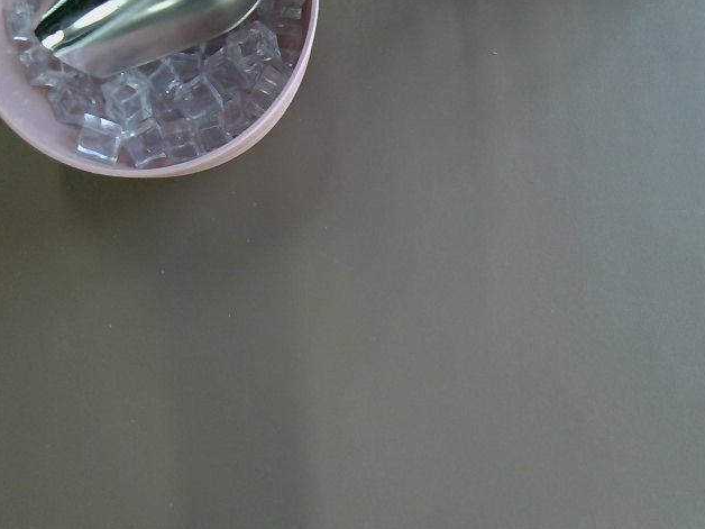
Input: Determine whether point column 204, row 320 is located at a distance greater than 40 inches from the camera. Return a boolean.
Output: False
Input: How far does the camera sit from point column 6, row 465 in inches?
Output: 14.6
Input: Please tell me the depth of point column 423, row 17 as seen from the camera. [inches]
Output: 14.8
Input: Give the depth of point column 333, row 494 relative to the camera. [inches]
Output: 14.3
